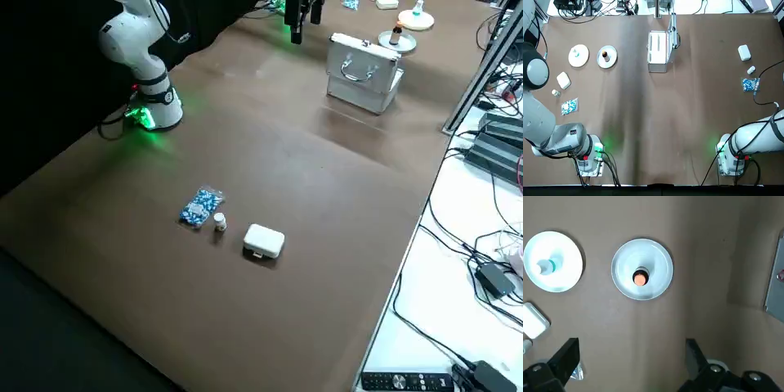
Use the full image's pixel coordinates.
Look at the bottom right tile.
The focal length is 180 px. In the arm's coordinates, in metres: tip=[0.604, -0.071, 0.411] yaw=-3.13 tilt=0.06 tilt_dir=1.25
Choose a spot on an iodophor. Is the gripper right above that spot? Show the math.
Iodophor: pixel (640, 279)
Spot straight below the gripper: (644, 280)
Error right in the image ≈ -0.008 m
Error up in the image ≈ 0.003 m
Image right, in the arm's axes = (cos(yaw), sin(yaw)) = (cos(-3.13), sin(-3.13)) = (-1.000, -0.012)
Image up, in the arm's axes = (-sin(yaw), cos(yaw)) = (0.012, -1.000)
Move = error right × image right + error up × image up = -0.008 × (-1.000, -0.012) + 0.003 × (0.012, -1.000) = (0.008, -0.003) m
Goal = tip + move = (0.604, -0.071) + (0.008, -0.003) = (0.612, -0.074) m
Distance to move = √(0.008² + (-0.003)²) = 0.009 m
Lined up (within 0.02 m)? 0.009 < 0.02, so yes
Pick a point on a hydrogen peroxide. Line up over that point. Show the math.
Hydrogen peroxide: pixel (546, 267)
Spot straight below the gripper: (644, 280)
Error right in the image ≈ -0.277 m
Error up in the image ≈ 0.029 m
Image right, in the arm's axes = (cos(yaw), sin(yaw)) = (cos(-3.13), sin(-3.13)) = (-1.000, -0.012)
Image up, in the arm's axes = (-sin(yaw), cos(yaw)) = (0.012, -1.000)
Move = error right × image right + error up × image up = -0.277 × (-1.000, -0.012) + 0.029 × (0.012, -1.000) = (0.277, -0.026) m
Goal = tip + move = (0.604, -0.071) + (0.277, -0.026) = (0.881, -0.097) m
Distance to move = √(0.277² + (-0.026)²) = 0.278 m
Lined up before moving (within 0.02 m)? 0.278 ≥ 0.02, so no
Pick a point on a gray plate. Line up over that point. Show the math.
Gray plate: pixel (622, 285)
Spot straight below the gripper: (644, 280)
Error right in the image ≈ -0.070 m
Error up in the image ≈ -0.033 m
Image right, in the arm's axes = (cos(yaw), sin(yaw)) = (cos(-3.13), sin(-3.13)) = (-1.000, -0.012)
Image up, in the arm's axes = (-sin(yaw), cos(yaw)) = (0.012, -1.000)
Move = error right × image right + error up × image up = -0.070 × (-1.000, -0.012) + (-0.033) × (0.012, -1.000) = (0.070, 0.034) m
Goal = tip + move = (0.604, -0.071) + (0.070, 0.034) = (0.674, -0.037) m
Distance to move = √(0.070² + 0.034²) = 0.078 m
Lined up before moving (within 0.02 m)? 0.078 ≥ 0.02, so no
